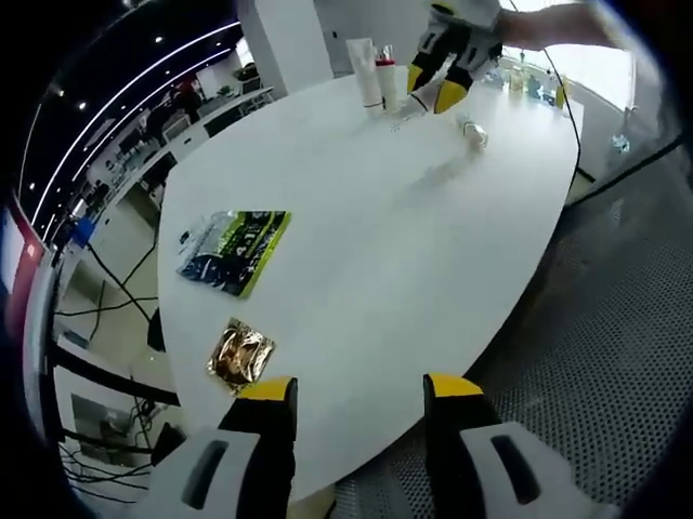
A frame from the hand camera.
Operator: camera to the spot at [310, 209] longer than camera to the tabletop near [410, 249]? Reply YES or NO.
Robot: YES.
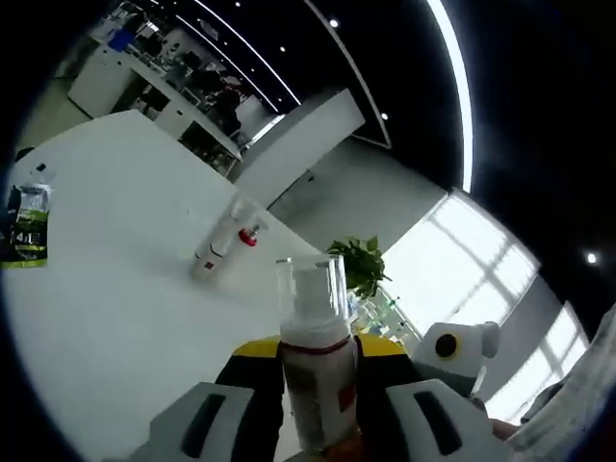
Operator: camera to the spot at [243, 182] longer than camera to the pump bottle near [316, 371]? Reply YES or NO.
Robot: YES.
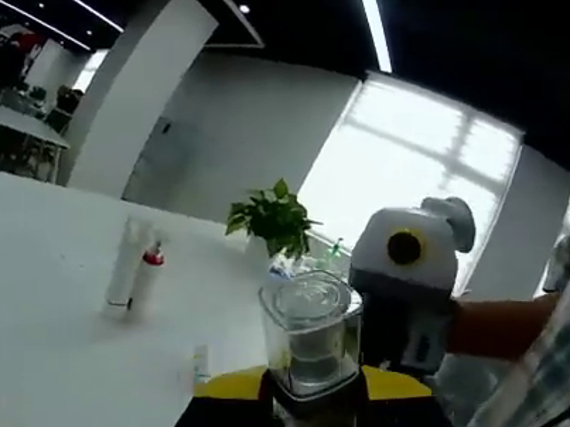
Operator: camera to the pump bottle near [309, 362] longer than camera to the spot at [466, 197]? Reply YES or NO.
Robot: NO.
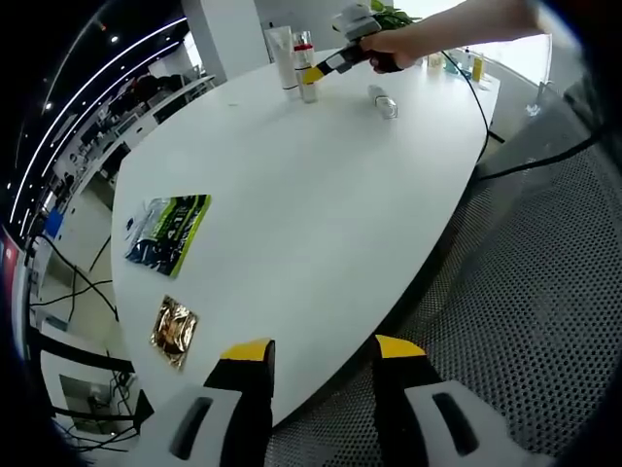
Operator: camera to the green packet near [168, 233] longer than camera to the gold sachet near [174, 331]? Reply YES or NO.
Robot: YES.
